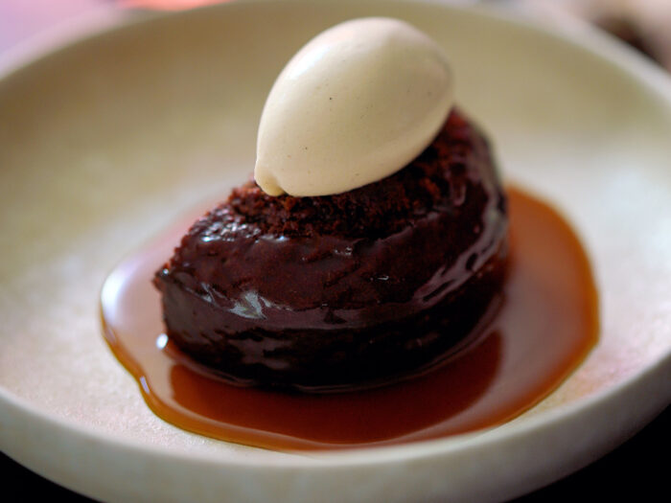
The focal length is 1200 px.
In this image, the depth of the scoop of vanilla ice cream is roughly 27.3 cm.
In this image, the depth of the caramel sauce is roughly 27.3 cm.
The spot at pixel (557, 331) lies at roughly 29.6 cm from the camera.
